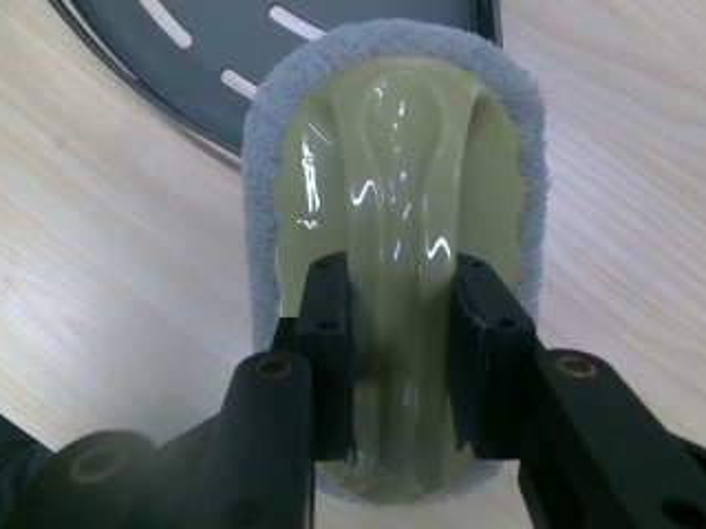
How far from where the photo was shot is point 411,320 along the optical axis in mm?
91

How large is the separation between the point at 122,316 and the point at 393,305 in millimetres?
224

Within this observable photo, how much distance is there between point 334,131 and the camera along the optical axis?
0.10m

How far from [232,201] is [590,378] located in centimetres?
21.9

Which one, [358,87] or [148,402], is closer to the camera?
[358,87]

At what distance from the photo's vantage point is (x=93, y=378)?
27.2 centimetres

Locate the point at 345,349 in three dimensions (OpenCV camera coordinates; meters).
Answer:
(-0.001, 0.013, 0.074)

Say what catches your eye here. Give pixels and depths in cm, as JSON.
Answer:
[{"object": "scrubber", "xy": [393, 186], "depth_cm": 8.9}]

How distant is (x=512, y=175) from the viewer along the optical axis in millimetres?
99

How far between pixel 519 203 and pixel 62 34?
0.858ft

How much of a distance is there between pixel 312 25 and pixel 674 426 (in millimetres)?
295

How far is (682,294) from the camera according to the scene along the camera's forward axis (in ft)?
0.85

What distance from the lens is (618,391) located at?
0.214 feet

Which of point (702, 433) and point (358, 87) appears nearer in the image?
point (358, 87)

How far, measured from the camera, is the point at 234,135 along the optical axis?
0.25 meters

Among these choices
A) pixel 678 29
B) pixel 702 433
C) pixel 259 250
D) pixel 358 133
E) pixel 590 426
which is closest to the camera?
pixel 590 426

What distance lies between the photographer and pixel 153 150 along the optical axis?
0.26 metres

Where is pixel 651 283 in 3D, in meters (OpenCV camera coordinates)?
(0.162, 0.010, 0.259)
